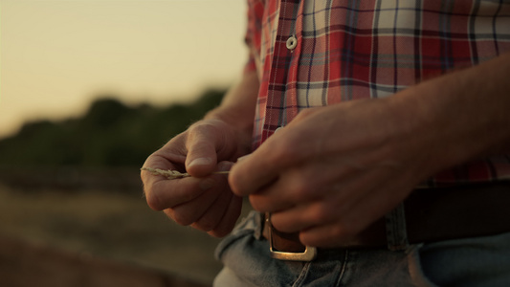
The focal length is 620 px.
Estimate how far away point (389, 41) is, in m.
0.58
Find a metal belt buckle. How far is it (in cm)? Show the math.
Pixel: (289, 255)
Edge pixels: (269, 237), (311, 260)
Span in the image = sqrt((311 - 269)^2 + (260 - 237)^2) = 48 px
True span: about 4.6 cm
Depth = focal length * true span / span in the image = 620 * 4.6 / 48 = 59.4 cm
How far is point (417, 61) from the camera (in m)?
0.57
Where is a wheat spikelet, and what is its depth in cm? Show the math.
Pixel: (173, 172)
Edge pixels: (140, 168), (228, 173)
Span in the image = sqrt((228 - 140)^2 + (173 - 168)^2) = 88 px
True span: about 8.8 cm
Depth = focal length * true span / span in the image = 620 * 8.8 / 88 = 62.0 cm
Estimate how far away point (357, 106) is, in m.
0.48
